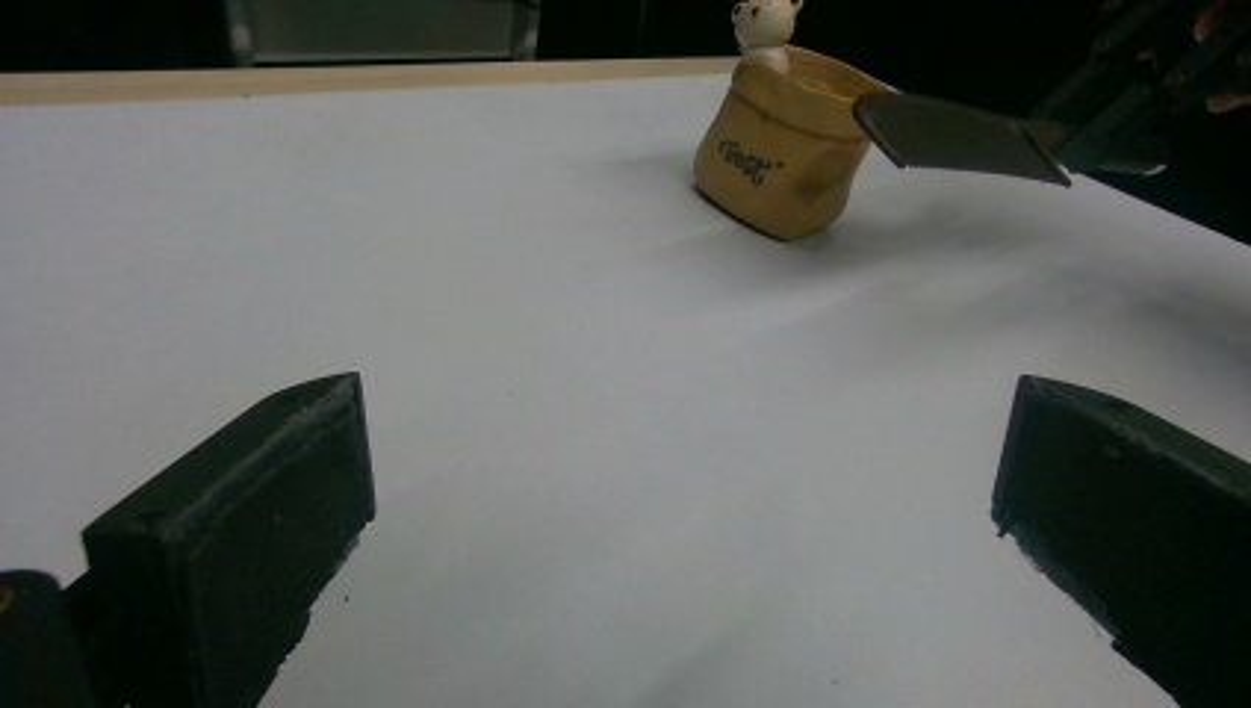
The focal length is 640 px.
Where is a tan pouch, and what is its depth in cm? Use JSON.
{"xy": [783, 146], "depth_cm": 30.7}
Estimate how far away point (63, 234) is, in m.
0.224
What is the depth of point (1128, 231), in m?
0.469
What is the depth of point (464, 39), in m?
1.731
